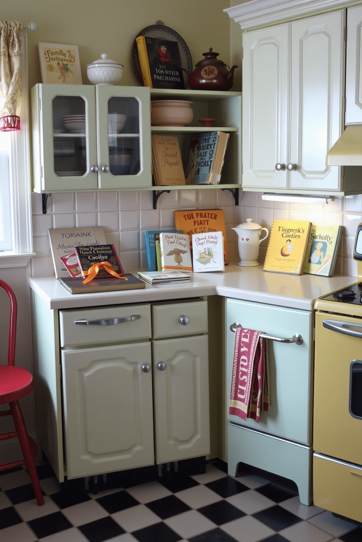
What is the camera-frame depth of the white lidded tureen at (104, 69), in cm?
262.7
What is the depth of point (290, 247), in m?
2.869
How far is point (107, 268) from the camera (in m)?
2.598
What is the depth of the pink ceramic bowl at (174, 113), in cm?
283.8
